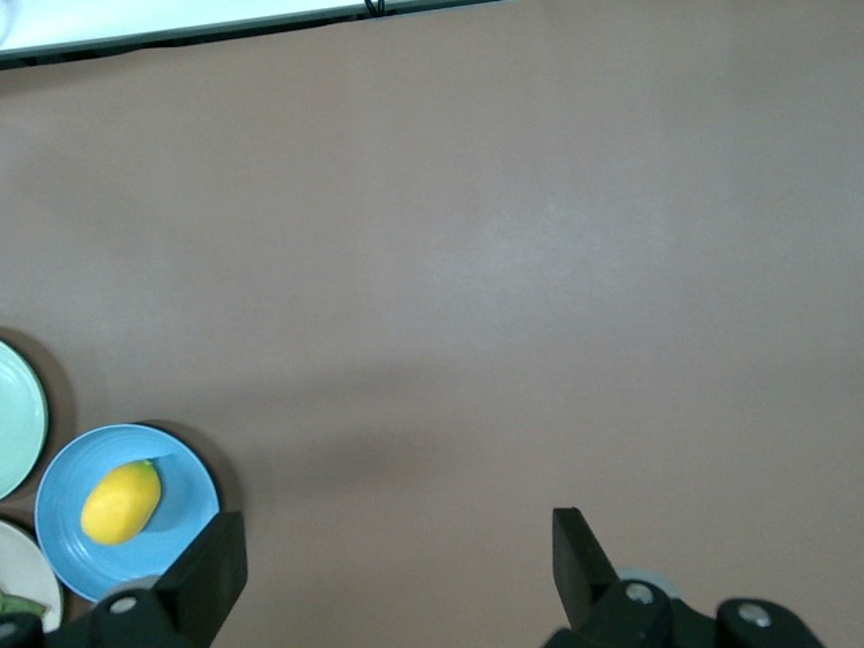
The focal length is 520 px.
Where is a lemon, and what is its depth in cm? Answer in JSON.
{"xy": [118, 509], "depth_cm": 51.1}
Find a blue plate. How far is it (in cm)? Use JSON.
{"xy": [91, 567], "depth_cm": 56.3}
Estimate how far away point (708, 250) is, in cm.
54.9
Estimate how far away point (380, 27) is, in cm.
55.2
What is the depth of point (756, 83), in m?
0.541
